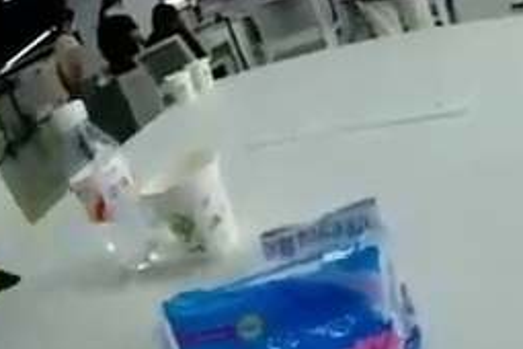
The paper cup at (187, 200) is approximately 64 mm in width.
The range from the camera to the paper cup at (187, 200) is 341 mm.
